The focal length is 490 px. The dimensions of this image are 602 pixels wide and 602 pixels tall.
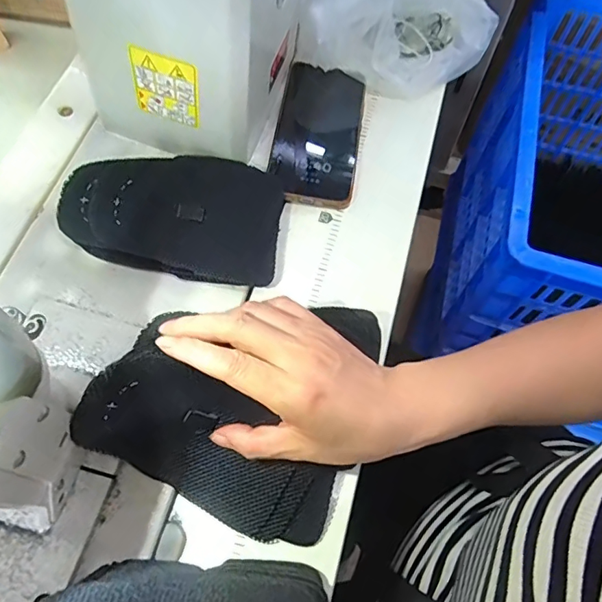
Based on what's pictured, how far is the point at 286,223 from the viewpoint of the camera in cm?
41.3

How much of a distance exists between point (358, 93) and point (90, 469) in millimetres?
400

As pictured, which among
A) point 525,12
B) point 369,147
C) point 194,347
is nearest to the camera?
point 194,347

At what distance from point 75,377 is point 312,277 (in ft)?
0.617

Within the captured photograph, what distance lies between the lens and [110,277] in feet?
1.218

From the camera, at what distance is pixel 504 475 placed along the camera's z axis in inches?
15.45

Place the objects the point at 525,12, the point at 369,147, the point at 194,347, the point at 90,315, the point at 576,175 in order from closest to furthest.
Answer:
1. the point at 194,347
2. the point at 90,315
3. the point at 369,147
4. the point at 525,12
5. the point at 576,175

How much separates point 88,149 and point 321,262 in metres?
0.219

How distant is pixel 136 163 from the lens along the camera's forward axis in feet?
1.267

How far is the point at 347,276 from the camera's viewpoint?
39.8cm

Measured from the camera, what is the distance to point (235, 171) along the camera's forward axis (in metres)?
0.407

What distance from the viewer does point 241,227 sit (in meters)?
0.385

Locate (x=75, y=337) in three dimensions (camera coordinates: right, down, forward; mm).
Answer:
(-160, 26, 345)

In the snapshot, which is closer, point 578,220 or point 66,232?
point 66,232

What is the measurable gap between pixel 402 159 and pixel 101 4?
27.1 cm

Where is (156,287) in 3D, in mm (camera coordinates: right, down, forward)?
(-111, -10, 372)

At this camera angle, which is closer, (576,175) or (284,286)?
(284,286)

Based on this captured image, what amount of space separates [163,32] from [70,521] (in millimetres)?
312

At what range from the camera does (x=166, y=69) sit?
0.340 metres

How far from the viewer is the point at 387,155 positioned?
1.486 feet

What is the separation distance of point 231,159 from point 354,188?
10.9 centimetres

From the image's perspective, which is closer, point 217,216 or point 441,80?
point 217,216

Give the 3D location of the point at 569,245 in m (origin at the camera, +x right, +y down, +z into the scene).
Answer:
(0.561, -0.115, 1.016)
